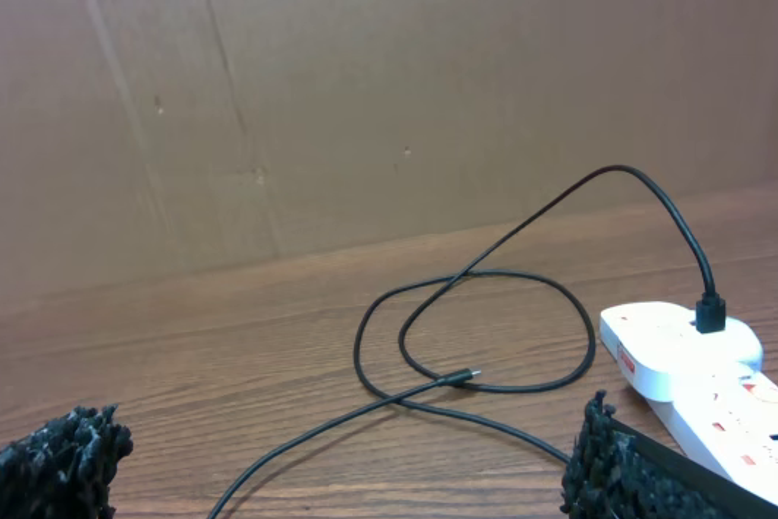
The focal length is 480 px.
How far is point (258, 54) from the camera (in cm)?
55.4
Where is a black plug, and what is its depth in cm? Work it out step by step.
Position in the image: (711, 306)
Endpoints: (710, 294), (710, 332)
Size in pixels = 332 - 294 = 38 px
Actual size ≈ 2.3 cm
Distance = focal length * actual size / size in pixels = 480 * 2.3 / 38 = 29.1 cm
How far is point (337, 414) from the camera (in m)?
0.363
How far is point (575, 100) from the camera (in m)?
0.547
